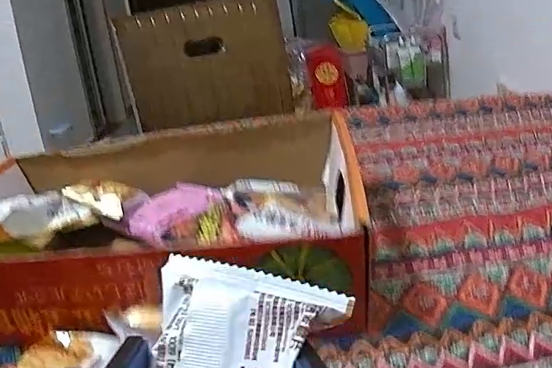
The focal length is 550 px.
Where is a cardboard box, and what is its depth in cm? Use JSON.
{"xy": [213, 61], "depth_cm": 123.2}
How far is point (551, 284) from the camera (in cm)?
30.1
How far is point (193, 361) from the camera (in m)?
0.126
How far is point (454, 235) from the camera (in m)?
0.381
